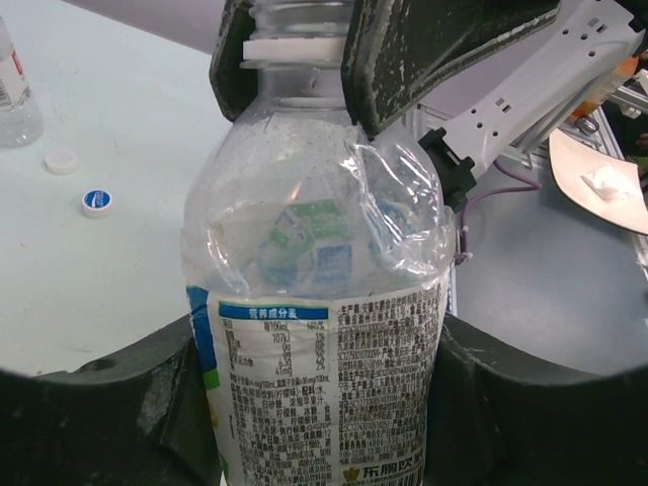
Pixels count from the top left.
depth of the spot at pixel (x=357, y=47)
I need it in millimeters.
roughly 73 millimeters
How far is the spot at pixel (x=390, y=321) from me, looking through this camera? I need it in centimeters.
roughly 8.4 centimeters
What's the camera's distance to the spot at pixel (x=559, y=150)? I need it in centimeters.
roughly 78.1 centimeters
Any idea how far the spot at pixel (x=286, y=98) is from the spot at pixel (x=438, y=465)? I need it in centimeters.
roughly 9.6 centimeters
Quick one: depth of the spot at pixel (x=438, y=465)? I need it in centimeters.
roughly 9.9 centimeters
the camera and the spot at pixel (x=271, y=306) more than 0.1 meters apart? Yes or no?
no
